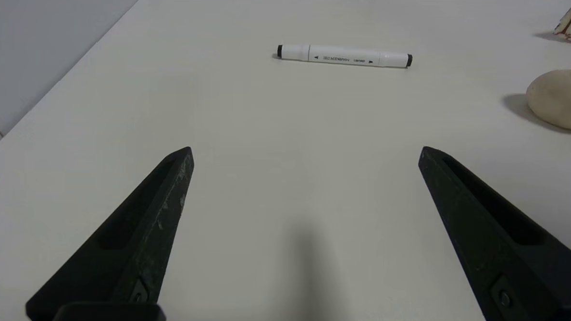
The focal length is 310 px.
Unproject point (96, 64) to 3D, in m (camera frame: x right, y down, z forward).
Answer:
(-0.219, -0.111, 0.350)

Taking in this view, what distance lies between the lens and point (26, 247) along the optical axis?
19.3 cm

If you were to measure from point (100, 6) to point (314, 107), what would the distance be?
329mm

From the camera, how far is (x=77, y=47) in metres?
0.357

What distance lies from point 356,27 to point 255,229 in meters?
0.343

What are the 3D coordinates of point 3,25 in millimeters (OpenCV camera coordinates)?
(-246, -118, 262)

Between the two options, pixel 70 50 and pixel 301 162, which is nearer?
pixel 301 162

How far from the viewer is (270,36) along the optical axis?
403 millimetres

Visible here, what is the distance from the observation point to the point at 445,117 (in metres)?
0.288

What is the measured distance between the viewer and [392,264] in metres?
0.189

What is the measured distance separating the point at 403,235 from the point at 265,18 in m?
0.369

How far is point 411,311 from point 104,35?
0.462m

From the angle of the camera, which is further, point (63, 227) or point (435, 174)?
point (63, 227)

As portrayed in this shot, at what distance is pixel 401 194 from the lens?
22.5cm

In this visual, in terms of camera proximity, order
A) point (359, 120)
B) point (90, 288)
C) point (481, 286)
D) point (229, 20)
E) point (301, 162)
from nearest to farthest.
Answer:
point (90, 288), point (481, 286), point (301, 162), point (359, 120), point (229, 20)

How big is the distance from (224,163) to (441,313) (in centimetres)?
17.3

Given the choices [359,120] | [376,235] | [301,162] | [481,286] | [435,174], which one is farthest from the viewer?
[359,120]

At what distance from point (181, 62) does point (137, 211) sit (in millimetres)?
309

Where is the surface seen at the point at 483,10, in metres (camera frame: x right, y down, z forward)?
(0.306, -0.232, 0.480)

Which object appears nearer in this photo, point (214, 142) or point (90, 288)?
point (90, 288)

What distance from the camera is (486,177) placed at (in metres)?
0.238

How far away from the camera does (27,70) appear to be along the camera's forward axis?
0.287 metres

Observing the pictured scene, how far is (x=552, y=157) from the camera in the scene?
0.829ft
